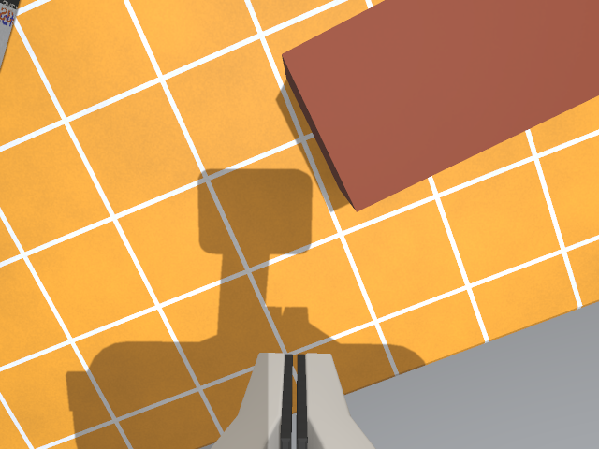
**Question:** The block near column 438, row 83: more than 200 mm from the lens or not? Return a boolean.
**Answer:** False

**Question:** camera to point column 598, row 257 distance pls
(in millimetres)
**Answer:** The depth is 158 mm.

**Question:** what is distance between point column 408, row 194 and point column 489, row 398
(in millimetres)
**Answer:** The distance is about 400 mm.

